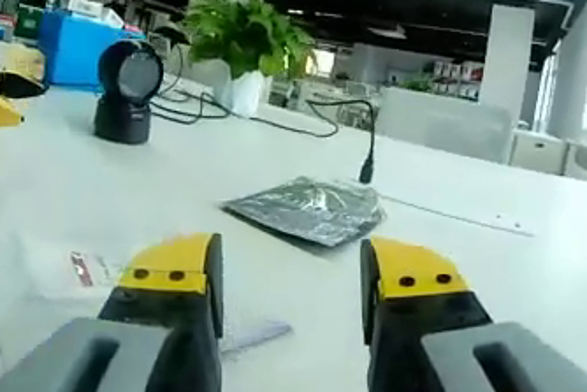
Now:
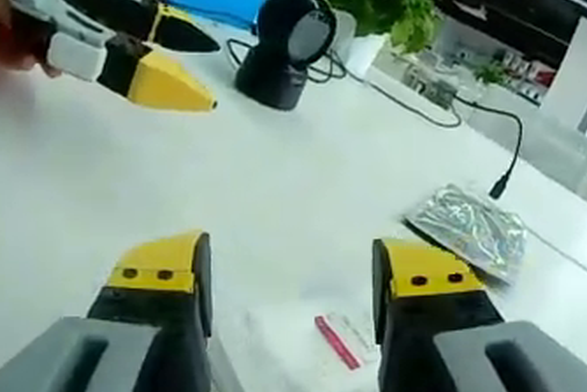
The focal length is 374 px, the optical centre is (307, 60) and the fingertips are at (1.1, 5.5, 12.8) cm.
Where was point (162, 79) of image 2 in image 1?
out of view
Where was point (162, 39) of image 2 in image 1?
[3, 91]
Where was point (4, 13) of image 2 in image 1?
out of view
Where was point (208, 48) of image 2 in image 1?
[40, 93]
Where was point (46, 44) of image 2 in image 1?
out of view
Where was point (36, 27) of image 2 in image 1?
out of view
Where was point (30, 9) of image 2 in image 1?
out of view
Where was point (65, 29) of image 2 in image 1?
out of view
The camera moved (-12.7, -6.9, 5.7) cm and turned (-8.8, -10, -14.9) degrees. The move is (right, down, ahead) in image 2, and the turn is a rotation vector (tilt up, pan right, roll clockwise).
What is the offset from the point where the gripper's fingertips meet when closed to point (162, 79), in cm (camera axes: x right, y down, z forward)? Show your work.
In image 1: out of view, so can't triangulate
Depth ~ 18.6 cm
Right of the camera ~ -7.7 cm
Down from the camera ~ 1.0 cm
From the fingertips = (right, down, depth) - fingertips = (-7.7, 1.0, 18.6) - (1.1, 5.5, 12.8) = (-8.8, -4.5, 5.8) cm
Between the fingers? no
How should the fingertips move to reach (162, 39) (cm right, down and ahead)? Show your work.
In image 1: (3, 91)
Lens distortion: too large to triangulate
Depth ~ 26.0 cm
Right of the camera ~ -10.7 cm
Down from the camera ~ -1.5 cm
From the fingertips = (right, down, depth) - fingertips = (-10.7, -1.5, 26.0) - (1.1, 5.5, 12.8) = (-11.8, -7.0, 13.2) cm
Between the fingers? no
